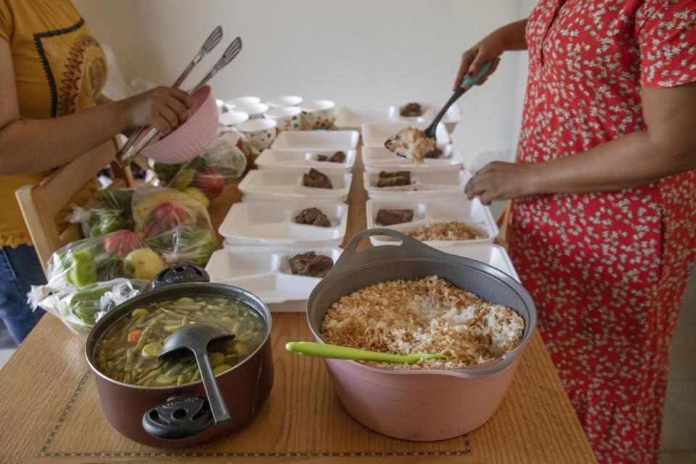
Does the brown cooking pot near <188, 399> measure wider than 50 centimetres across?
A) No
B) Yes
A
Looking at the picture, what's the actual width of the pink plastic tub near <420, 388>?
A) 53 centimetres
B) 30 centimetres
B
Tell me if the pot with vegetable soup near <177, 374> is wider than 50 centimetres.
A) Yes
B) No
B
